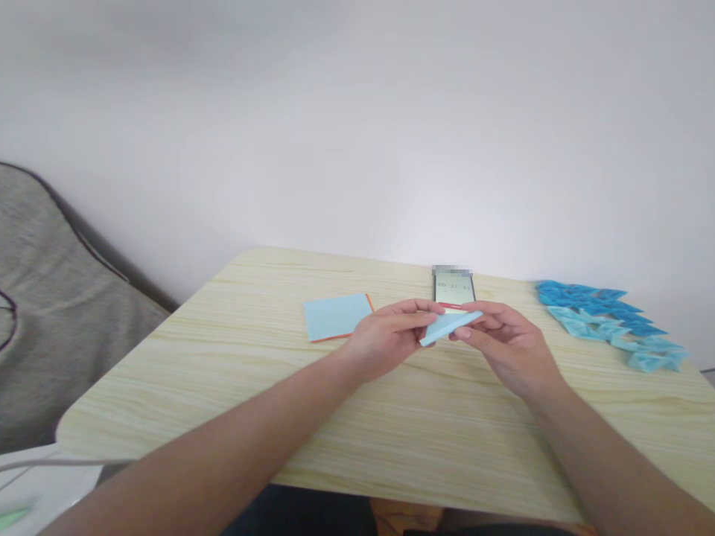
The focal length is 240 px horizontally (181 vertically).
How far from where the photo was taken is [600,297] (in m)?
0.40

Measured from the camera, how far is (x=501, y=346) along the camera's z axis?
22.0 cm

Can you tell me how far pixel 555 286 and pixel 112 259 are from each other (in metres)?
0.99

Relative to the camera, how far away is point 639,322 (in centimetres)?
35.5

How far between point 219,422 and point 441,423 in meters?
0.22

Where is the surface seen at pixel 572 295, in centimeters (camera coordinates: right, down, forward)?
(41.0, 7.1, 39.8)

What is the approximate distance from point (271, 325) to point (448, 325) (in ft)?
0.81

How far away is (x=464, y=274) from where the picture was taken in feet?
1.42

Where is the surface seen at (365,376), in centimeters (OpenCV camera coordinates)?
(0.9, 14.6, 23.8)

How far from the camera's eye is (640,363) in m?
0.30

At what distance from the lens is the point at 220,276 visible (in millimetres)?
432

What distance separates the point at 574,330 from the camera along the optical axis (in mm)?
347

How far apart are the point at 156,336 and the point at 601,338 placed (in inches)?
25.99

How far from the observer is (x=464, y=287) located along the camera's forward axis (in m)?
0.41

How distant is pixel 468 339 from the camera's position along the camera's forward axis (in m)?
0.23

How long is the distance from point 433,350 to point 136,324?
0.78 metres

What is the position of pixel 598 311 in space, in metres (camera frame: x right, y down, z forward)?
(0.437, 0.105, 0.372)

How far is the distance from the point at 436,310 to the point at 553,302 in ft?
0.93
